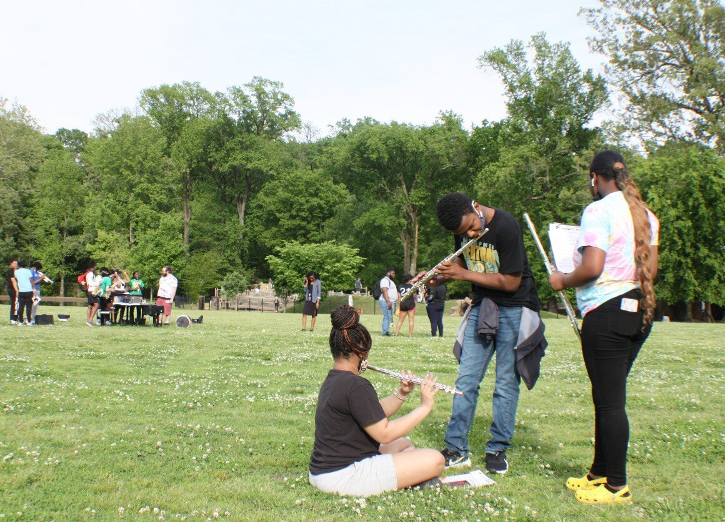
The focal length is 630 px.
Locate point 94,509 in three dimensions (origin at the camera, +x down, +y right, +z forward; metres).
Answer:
(1.66, -1.79, 4.25)

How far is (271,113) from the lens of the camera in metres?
67.8

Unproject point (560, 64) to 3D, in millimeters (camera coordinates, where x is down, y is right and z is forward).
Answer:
(-14765, 14906, 47688)

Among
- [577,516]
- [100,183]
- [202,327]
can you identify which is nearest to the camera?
[577,516]

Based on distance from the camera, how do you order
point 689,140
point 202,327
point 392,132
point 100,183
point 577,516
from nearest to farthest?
point 577,516, point 202,327, point 689,140, point 392,132, point 100,183

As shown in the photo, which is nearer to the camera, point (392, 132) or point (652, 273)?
point (652, 273)

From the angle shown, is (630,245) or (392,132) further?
(392,132)

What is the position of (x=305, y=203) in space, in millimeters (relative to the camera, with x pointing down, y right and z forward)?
(-6007, -6007, 66688)

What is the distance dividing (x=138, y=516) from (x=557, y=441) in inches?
154

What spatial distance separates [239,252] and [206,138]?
12466 mm

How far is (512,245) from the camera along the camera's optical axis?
507 centimetres

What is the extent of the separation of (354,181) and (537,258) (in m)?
22.2

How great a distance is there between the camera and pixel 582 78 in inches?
1865

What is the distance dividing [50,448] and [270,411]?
8.09ft

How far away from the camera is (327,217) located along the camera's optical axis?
229 ft

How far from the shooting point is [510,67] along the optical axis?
163 feet

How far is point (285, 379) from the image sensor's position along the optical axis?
388 inches

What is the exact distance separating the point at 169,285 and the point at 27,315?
4536 mm

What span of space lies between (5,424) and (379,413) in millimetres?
4283

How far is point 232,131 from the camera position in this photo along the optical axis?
68.0 meters

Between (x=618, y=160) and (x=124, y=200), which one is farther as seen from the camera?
(x=124, y=200)

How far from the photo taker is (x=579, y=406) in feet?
25.7

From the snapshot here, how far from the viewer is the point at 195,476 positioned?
4996mm
